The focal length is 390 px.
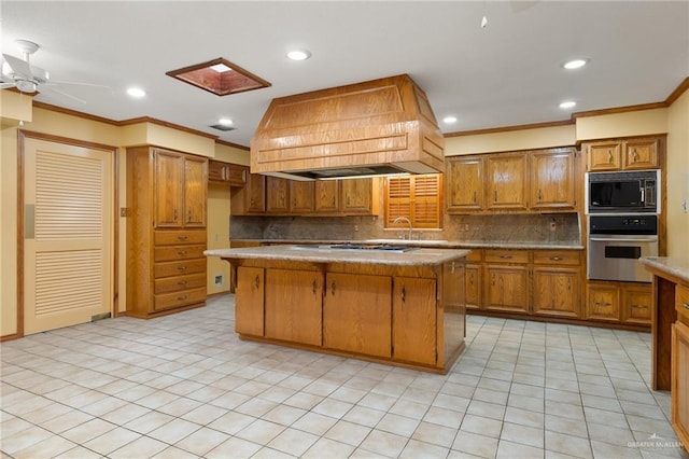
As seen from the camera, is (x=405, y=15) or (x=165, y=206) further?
(x=165, y=206)

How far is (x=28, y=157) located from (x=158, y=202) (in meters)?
1.37

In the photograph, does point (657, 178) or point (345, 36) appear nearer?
point (345, 36)

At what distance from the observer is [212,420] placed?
2.35 metres

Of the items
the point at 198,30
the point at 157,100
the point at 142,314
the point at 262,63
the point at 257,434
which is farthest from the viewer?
the point at 142,314

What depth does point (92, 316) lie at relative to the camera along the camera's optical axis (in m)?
4.78

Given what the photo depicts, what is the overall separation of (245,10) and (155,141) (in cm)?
314

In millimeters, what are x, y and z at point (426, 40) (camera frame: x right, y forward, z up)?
(582, 2736, 1335)

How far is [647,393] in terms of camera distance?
107 inches

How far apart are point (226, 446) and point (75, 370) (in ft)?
6.27

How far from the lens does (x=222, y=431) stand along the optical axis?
2223 mm

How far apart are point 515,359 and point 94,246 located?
16.1 ft

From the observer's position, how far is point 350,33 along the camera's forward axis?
265cm

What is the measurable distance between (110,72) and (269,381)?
9.65ft

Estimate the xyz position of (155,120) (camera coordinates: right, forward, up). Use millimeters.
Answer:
(-2369, 4855, 1370)

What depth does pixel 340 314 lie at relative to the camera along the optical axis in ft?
11.2

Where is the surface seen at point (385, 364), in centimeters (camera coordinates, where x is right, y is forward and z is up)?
(35, 328, -114)

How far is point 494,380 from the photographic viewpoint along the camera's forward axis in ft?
9.75

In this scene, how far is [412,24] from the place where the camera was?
8.28 ft

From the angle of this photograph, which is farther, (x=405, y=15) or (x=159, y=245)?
(x=159, y=245)

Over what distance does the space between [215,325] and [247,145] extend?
130 inches

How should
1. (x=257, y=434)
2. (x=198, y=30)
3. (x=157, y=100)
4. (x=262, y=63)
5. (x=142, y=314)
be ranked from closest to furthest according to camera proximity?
(x=257, y=434), (x=198, y=30), (x=262, y=63), (x=157, y=100), (x=142, y=314)

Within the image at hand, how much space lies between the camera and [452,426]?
7.50 feet
